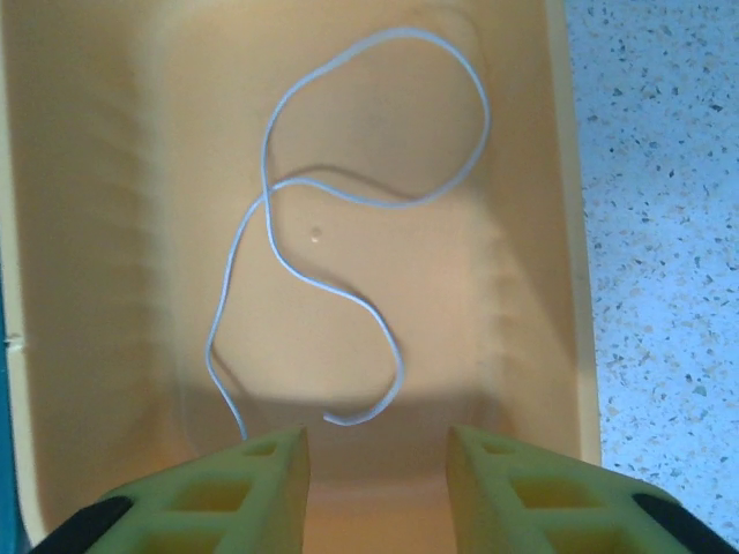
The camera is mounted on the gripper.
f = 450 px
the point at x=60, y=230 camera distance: 142 mm.
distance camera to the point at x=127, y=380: 167 mm.
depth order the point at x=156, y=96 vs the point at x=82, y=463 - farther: The point at x=156, y=96.
